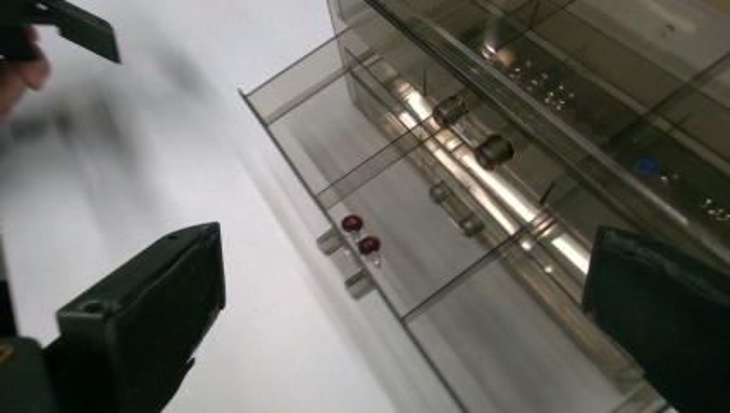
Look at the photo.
Which sits closer to the camera, the spot at [684, 307] or the spot at [269, 238], in this frame?
The spot at [684, 307]
I want to know how far the spot at [493, 384] is from the camera.
Roughly 18 centimetres
In terms of distance from the camera, by what margin does the spot at [501, 119] exceed the spot at [708, 350]?
Roughly 7 centimetres
Of the spot at [706, 358] and the spot at [641, 212], which lies nearer to the camera?
The spot at [706, 358]
